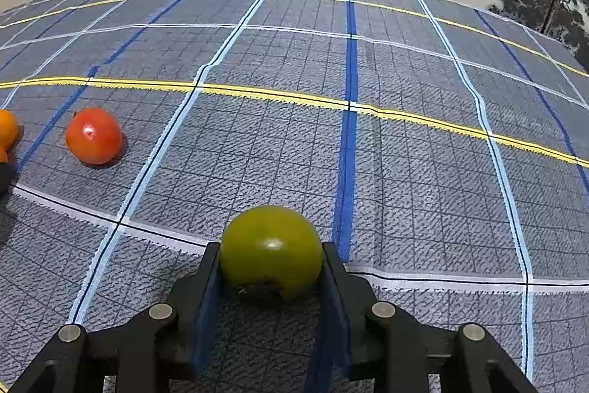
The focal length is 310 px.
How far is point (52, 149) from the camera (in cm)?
17.4
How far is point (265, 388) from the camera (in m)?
0.094
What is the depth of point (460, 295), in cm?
11.1
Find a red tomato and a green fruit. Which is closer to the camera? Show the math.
Red tomato: pixel (93, 133), depth: about 14.8 cm
Green fruit: pixel (270, 245), depth: about 9.7 cm
Comparison: 9.7 < 14.8
Answer: green fruit
